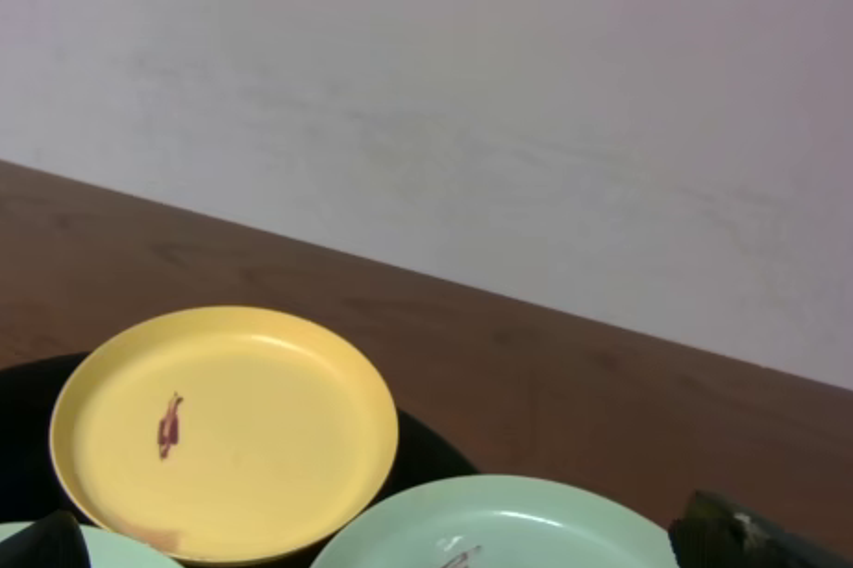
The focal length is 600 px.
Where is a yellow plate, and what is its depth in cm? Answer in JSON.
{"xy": [224, 430], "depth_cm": 34.3}
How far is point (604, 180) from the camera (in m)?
0.542
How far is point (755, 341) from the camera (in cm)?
57.0
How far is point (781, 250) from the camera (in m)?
0.532
